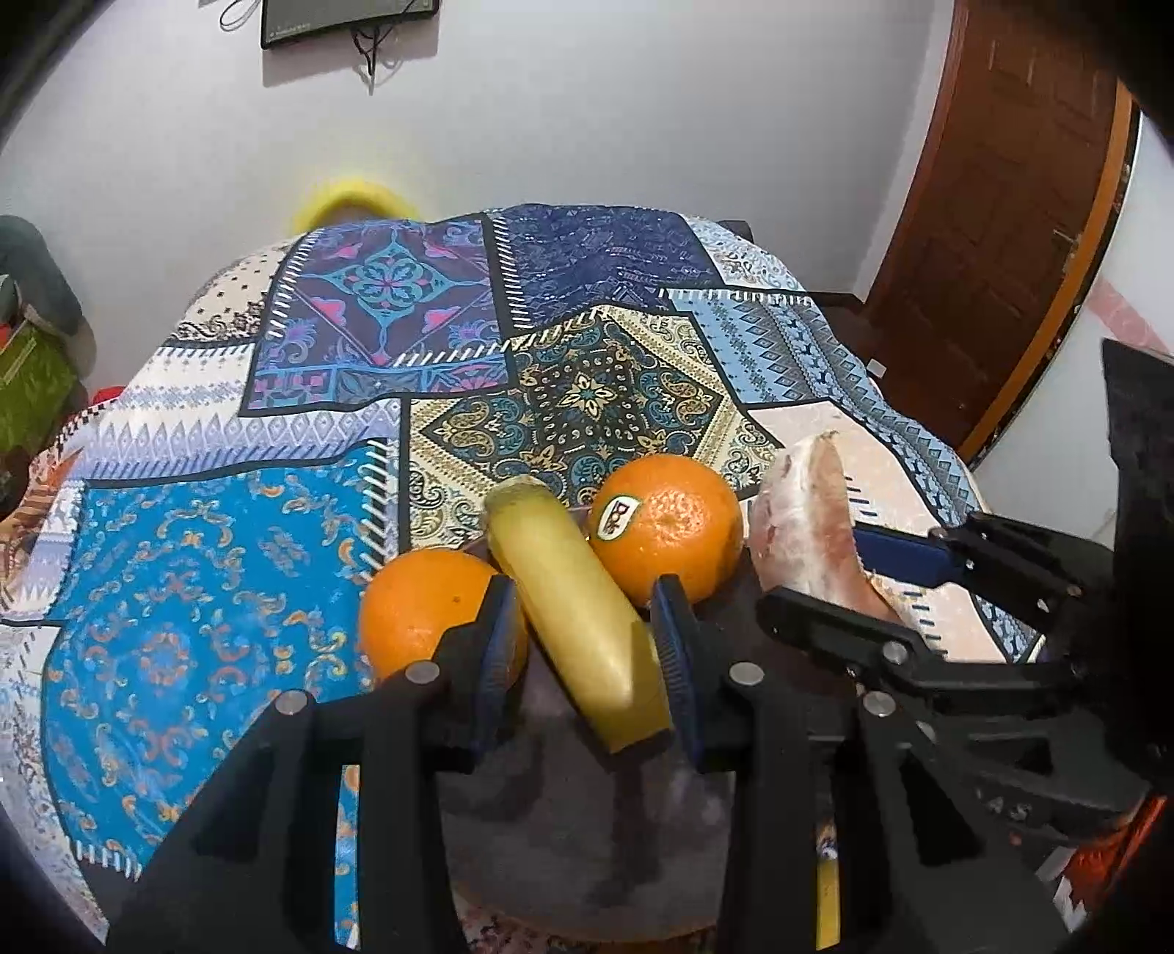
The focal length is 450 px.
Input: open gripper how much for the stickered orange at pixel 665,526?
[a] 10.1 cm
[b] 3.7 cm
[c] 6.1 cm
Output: [c]
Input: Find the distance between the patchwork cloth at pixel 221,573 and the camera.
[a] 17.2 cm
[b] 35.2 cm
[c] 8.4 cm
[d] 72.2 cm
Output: [a]
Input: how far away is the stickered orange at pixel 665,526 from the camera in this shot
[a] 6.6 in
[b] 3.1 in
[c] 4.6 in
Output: [a]
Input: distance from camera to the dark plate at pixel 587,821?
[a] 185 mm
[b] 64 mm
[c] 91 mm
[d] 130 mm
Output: [d]
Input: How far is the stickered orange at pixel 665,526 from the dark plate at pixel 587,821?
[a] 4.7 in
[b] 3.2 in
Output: [a]
